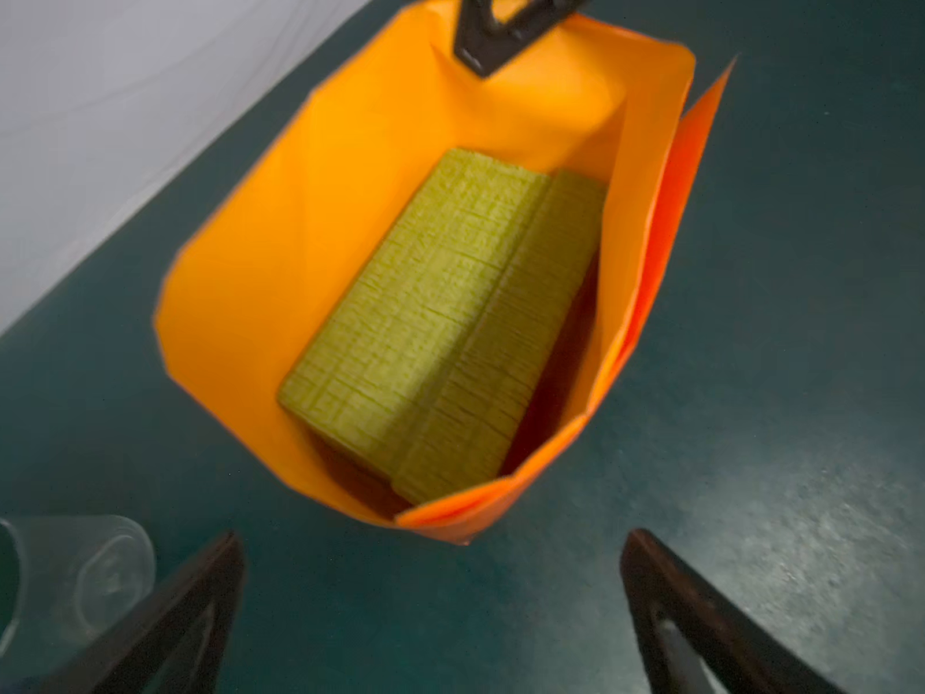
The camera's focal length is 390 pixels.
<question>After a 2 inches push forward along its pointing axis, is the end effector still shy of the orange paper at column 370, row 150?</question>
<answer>yes</answer>
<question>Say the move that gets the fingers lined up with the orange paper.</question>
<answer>1 inch left, then 3 inches up</answer>
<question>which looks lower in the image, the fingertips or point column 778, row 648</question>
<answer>point column 778, row 648</answer>
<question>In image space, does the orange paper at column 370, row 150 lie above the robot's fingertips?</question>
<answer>yes</answer>
